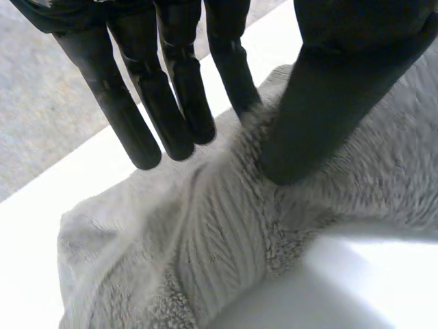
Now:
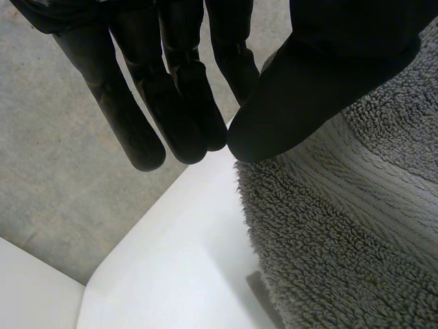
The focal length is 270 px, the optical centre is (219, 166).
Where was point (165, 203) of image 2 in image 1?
[40, 181]
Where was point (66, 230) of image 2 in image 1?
out of view
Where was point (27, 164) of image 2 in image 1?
out of view
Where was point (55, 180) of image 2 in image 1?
out of view
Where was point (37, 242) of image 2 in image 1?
out of view
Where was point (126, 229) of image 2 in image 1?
out of view
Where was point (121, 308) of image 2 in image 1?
out of view
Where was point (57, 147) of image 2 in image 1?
out of view
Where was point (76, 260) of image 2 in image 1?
out of view
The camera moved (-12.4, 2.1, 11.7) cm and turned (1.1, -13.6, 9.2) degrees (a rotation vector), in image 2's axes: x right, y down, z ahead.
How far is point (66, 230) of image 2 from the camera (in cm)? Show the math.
Same point in image 1: out of view, so can't triangulate
Depth by eye: about 53.4 cm
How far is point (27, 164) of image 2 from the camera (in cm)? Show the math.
Same point in image 1: out of view, so can't triangulate
Depth by eye: about 49.2 cm
